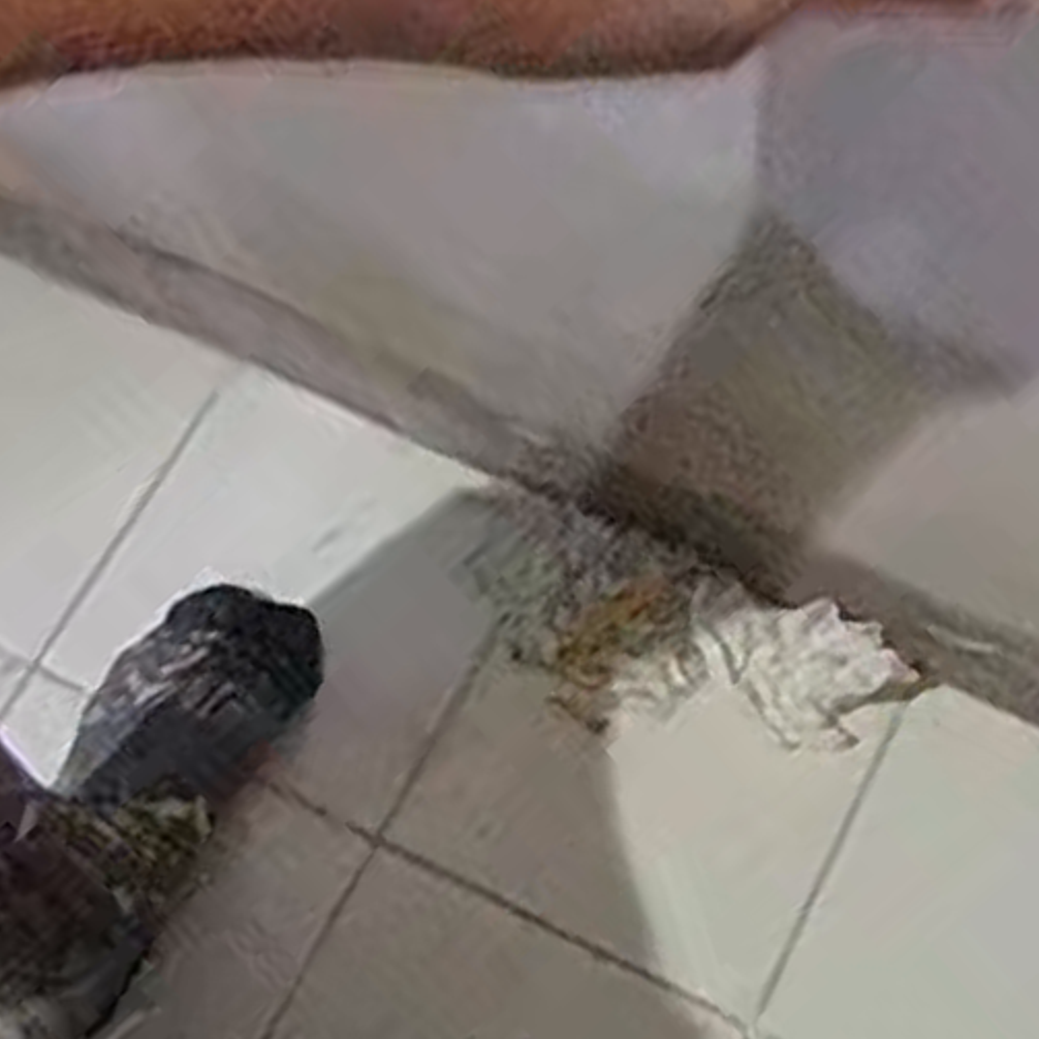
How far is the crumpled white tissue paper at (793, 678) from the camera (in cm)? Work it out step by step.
Endpoints: (704, 669), (915, 669)
True span ~ 10.4 cm
Span in pixels = 915 - 704 = 211 px
Focal length ~ 1530 px
Depth = focal length * true span / span in pixels = 1530 * 10.4 / 211 = 75.4 cm
